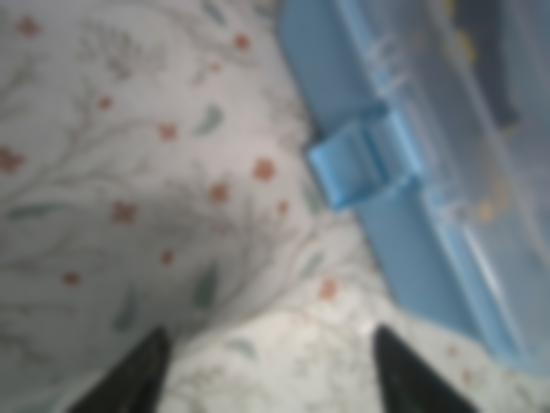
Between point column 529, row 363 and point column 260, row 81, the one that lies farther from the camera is point column 260, row 81.
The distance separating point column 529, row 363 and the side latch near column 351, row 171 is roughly 12.7 centimetres.
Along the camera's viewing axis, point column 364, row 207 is 17.4 centimetres out.
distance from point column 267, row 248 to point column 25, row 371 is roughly 14.1 centimetres
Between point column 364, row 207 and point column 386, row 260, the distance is 4.2 centimetres.
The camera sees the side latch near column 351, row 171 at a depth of 15.5 centimetres.
